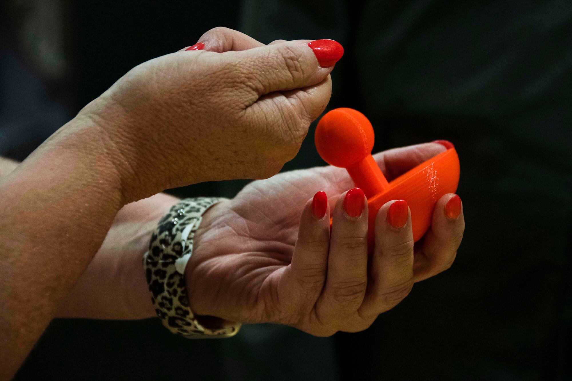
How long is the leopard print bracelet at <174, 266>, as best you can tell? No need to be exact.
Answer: 63 millimeters
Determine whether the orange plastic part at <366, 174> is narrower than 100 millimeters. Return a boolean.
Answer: true
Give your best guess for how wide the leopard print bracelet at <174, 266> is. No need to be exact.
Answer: 19 millimeters
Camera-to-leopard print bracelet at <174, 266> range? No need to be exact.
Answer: 325 millimeters
